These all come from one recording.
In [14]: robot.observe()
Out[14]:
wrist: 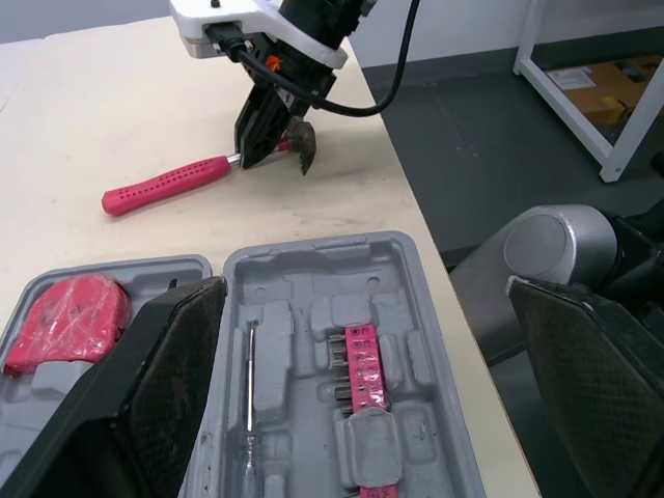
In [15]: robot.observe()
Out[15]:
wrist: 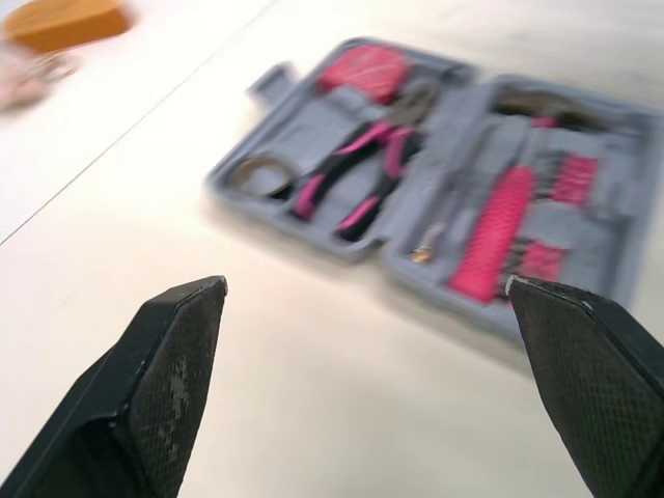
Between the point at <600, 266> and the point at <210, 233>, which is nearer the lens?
The point at <600, 266>.
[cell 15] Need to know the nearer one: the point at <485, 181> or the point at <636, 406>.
The point at <636, 406>.
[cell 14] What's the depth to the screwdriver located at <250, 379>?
20.8cm.
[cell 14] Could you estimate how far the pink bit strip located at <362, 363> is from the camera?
20.7cm.
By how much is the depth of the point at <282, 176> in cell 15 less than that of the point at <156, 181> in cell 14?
5.2cm.
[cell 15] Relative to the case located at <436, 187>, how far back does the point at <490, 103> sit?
4.6cm.
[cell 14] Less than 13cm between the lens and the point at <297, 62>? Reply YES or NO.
NO.
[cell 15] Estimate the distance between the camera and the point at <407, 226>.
22.6cm.
